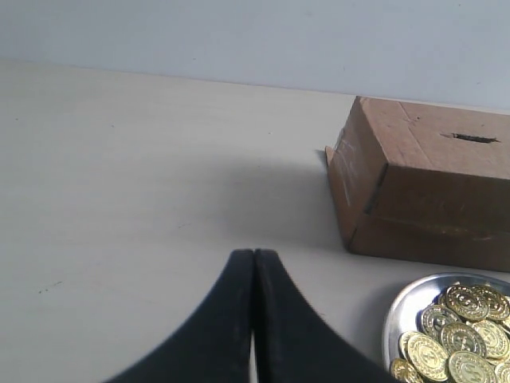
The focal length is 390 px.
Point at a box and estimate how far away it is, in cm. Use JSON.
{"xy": [418, 173], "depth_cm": 31.4}
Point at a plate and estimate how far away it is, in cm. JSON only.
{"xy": [420, 293], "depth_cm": 33.1}
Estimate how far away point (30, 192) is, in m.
0.384
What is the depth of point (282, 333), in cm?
7.4
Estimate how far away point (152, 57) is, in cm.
62.7
